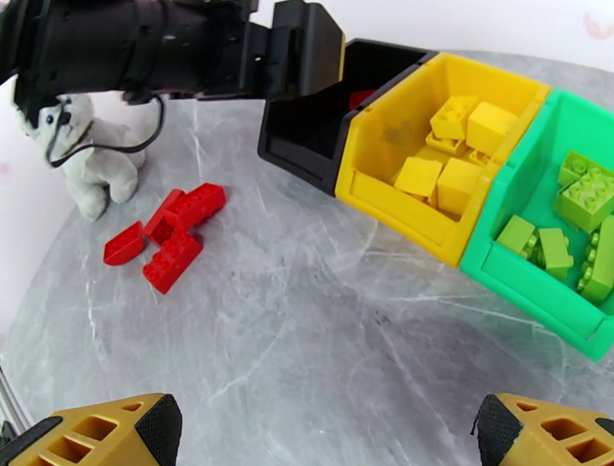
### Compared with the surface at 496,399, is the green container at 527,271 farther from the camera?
Yes.

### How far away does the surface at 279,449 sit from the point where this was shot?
8.3 inches.

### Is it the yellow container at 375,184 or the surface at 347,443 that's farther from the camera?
The yellow container at 375,184.

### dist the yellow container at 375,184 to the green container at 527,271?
5.1 inches.

